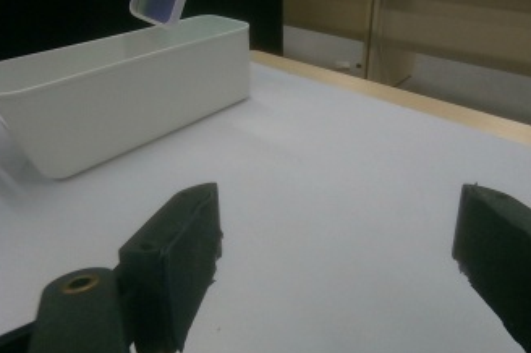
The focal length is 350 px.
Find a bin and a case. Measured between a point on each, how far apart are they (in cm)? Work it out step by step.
Bin: at (125, 101), depth: about 34.7 cm
Case: at (159, 4), depth: about 37.7 cm
Gap across the image: about 11.4 cm
Depth gap = 37.7 - 34.7 = 3.0 cm
Distance = sqrt(gap across the image^2 + depth gap^2) = sqrt(11.4^2 + 3.0^2) = 11.8 cm
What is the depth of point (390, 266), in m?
0.256
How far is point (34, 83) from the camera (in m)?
0.362
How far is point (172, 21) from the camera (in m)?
0.376
